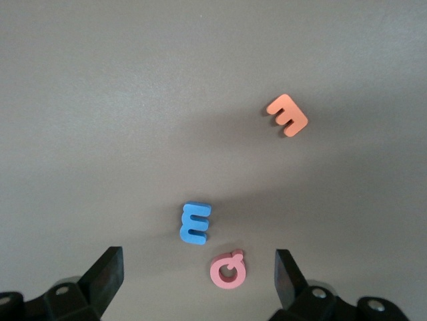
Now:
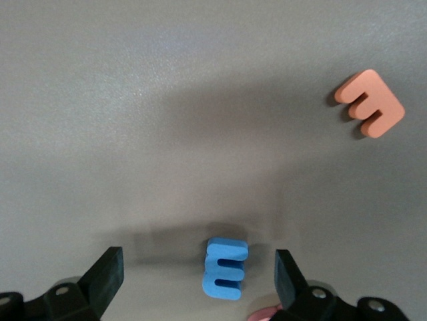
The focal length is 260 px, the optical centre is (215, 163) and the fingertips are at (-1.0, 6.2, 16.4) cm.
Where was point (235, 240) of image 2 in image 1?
[203, 203]
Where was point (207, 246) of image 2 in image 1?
[183, 206]
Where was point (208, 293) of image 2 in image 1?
[183, 239]
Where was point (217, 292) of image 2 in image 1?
[190, 239]
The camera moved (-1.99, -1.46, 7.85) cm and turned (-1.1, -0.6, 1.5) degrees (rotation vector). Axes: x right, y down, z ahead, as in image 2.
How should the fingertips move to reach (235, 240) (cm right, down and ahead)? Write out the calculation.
In image 1: (203, 203)
Lens distortion: small
With the camera's turn undone = (203, 203) rotated by (1.1, 0.6, -1.5) degrees = (207, 198)
Disparity in y = 198 - 240 = -42 px
Pixels from centre = 198 - 163 = 35 px
Depth = (focal length * move down - pixels from centre * move ahead) / disparity = (260 * (-1.46) - 35 * 7.85) / (-42) = (-379.6 - 274.75) / (-42) = -654.35 / (-42) = 15.6 cm
Right of the camera = (x - centre x) * depth / focal length = (235 - 215) * 15.6 / 260 = 1.2 cm
Down from the camera = (y - centre y) * depth / focal length = (240 - 163) * 15.6 / 260 = 4.6 cm
Offset = (right, down, depth) - fingertips = (1.2, 4.6, 15.6) - (-1.0, 6.2, 16.4) = (2.2, -1.6, -0.8) cm
Between the fingers? maybe
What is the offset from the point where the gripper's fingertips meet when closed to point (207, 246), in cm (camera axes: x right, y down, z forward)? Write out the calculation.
In image 1: (183, 206)
Lens distortion: small
With the camera's turn undone = (183, 206) rotated by (1.1, 0.6, -1.5) degrees = (187, 202)
Disparity in y = 202 - 246 = -44 px
Pixels from centre = 202 - 163 = 39 px
Depth = (focal length * move down - pixels from centre * move ahead) / disparity = (260 * (-1.46) - 39 * 7.85) / (-44) = (-379.6 - 306.15) / (-44) = -685.75 / (-44) = 15.6 cm
Right of the camera = (x - centre x) * depth / focal length = (207 - 215) * 15.6 / 260 = -0.5 cm
Down from the camera = (y - centre y) * depth / focal length = (246 - 163) * 15.6 / 260 = 5.0 cm
Offset = (right, down, depth) - fingertips = (-0.5, 5.0, 15.6) - (-1.0, 6.2, 16.4) = (0.5, -1.2, -0.8) cm
Between the fingers? maybe
